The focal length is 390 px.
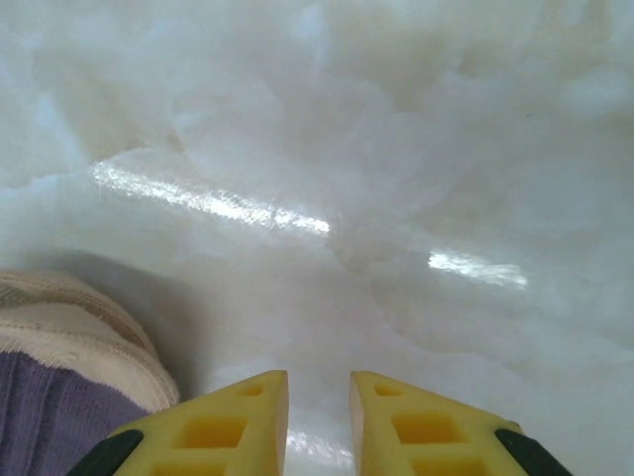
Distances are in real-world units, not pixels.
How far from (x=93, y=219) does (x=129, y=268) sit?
20 mm

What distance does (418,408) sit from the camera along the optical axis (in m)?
0.071

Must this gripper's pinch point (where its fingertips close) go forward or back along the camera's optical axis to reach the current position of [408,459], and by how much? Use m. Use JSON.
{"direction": "back", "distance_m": 0.037}

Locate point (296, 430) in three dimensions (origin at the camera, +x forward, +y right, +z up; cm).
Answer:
(13.0, -0.7, -6.3)

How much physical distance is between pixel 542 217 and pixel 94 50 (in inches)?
5.62

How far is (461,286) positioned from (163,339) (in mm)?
97

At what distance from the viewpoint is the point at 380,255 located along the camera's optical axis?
11.8 centimetres

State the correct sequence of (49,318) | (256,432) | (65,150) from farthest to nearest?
(65,150) > (49,318) > (256,432)

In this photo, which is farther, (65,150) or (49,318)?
(65,150)

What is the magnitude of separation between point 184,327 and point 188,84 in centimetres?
7.7

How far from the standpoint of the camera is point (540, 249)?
11.2 cm

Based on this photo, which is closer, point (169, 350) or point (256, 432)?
point (256, 432)

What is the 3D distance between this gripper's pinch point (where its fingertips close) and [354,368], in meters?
0.033

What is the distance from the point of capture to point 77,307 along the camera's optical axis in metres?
0.109

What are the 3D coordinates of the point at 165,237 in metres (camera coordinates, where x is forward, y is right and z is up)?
(0.125, -0.048, 0.002)

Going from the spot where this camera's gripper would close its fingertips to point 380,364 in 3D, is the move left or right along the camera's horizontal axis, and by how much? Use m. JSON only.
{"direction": "right", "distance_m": 0.019}

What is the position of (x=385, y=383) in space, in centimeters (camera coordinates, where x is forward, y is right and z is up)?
(8.2, 1.4, -3.0)

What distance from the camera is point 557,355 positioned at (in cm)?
11.6

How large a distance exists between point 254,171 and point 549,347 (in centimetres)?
10.4

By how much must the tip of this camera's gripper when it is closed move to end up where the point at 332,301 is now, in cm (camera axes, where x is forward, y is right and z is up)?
(2.8, 0.4, 1.7)

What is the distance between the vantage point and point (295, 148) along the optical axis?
0.116 m

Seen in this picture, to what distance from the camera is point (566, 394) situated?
0.386 ft

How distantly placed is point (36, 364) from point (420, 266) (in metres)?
0.125

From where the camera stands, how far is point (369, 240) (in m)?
0.118

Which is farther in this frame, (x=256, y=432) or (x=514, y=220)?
(x=514, y=220)

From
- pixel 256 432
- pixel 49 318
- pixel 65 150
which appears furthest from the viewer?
pixel 65 150

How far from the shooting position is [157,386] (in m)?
0.112
